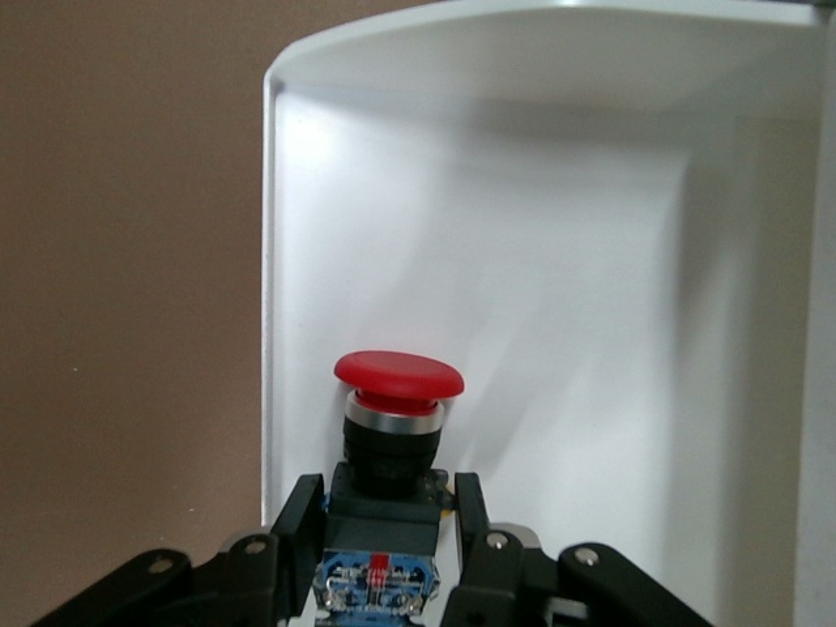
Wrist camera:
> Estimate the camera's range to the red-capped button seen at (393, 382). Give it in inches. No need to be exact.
5
